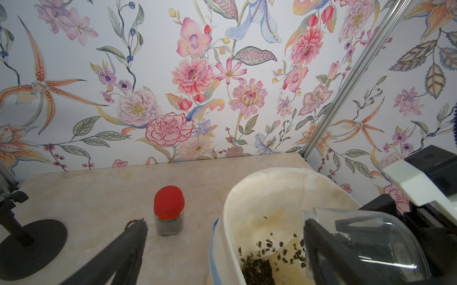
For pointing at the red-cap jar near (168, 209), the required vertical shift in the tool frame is down.
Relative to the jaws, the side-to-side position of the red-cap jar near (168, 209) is 0.130 m to the left.
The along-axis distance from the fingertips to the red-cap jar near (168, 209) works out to 0.194 m.
